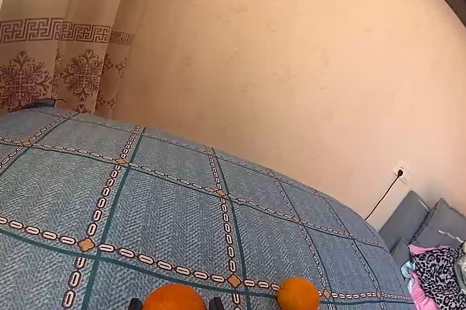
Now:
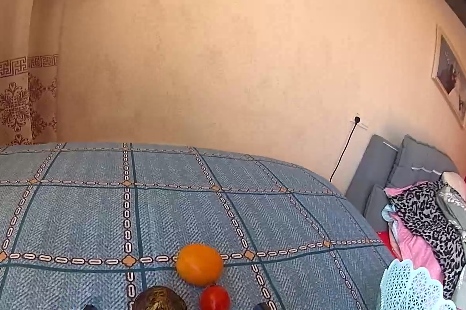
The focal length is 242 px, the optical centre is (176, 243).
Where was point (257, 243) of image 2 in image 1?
[332, 284]
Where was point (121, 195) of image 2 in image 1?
[218, 205]
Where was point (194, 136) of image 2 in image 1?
[248, 151]
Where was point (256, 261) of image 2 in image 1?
[331, 301]
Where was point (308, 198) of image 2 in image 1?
[365, 247]
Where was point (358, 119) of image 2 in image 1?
[400, 172]
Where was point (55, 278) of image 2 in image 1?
[159, 286]
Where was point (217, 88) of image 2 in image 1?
[281, 111]
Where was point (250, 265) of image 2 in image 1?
[327, 304]
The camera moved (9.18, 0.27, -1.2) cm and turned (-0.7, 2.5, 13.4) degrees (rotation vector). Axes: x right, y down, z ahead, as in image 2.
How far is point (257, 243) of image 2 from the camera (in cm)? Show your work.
In image 1: (332, 284)
Lens distortion: too large to triangulate
Depth by eye ≈ 26.8 cm
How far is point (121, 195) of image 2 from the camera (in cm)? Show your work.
In image 1: (218, 205)
Lens distortion: small
Corrected for the turn = (218, 205) rotated by (0.7, -2.5, -13.4) degrees = (197, 195)
Shift in x = 197 − 121 = 76 px
Pixels from centre = 197 − 176 = 21 px
Depth = (focal length × move right − pixels from centre × move ahead) / shift = (242 × 9.18 − 21 × (-1.2)) / 76 = (2221.56 − (-25.2)) / 76 = 2246.76 / 76 = 29.6 cm
